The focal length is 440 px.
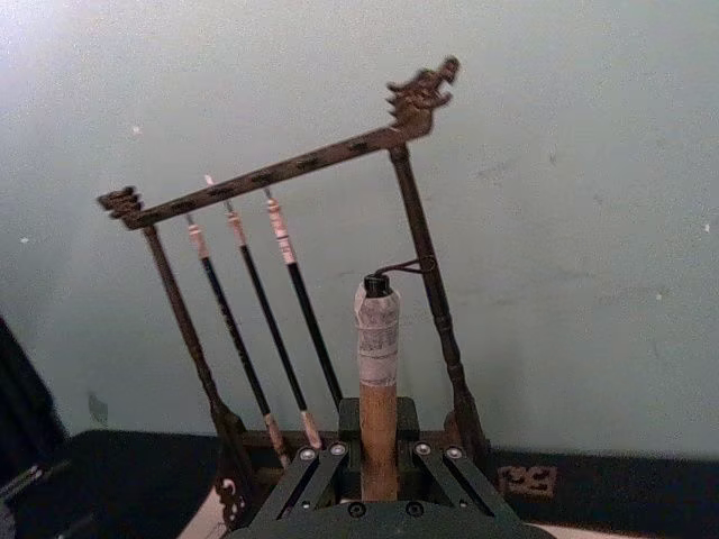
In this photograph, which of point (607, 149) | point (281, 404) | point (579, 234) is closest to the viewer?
point (607, 149)

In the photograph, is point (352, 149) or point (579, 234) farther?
point (579, 234)

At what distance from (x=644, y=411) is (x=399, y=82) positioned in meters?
0.36

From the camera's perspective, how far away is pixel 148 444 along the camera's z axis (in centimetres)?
72.6

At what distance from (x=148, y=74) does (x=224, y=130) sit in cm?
11.5

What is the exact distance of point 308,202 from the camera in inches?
18.29

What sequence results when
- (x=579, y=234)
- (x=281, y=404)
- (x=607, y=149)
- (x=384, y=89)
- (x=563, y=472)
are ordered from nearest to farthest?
(x=607, y=149)
(x=579, y=234)
(x=384, y=89)
(x=563, y=472)
(x=281, y=404)

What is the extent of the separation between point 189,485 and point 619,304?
549 millimetres

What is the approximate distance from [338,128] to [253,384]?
0.25 metres

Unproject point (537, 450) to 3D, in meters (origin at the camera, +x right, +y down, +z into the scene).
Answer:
(0.186, 0.187, 0.454)

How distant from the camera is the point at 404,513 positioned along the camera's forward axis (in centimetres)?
9.7

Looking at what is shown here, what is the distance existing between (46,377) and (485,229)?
90.3 centimetres

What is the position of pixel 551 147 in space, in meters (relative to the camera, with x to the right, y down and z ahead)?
(0.154, -0.097, 0.350)

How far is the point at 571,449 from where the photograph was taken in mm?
437

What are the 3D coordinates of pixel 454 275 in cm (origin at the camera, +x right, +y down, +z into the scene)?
(9.3, 0.5, 42.4)

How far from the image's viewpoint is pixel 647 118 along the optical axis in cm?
31.7

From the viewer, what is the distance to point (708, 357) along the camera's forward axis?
0.36 metres

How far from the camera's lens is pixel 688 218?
0.33 meters

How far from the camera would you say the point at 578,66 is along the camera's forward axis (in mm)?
323

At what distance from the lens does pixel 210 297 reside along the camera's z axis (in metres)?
0.58

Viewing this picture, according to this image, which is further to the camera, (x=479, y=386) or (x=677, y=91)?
(x=479, y=386)

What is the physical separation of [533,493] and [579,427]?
0.263ft

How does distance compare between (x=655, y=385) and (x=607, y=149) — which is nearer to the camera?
(x=607, y=149)
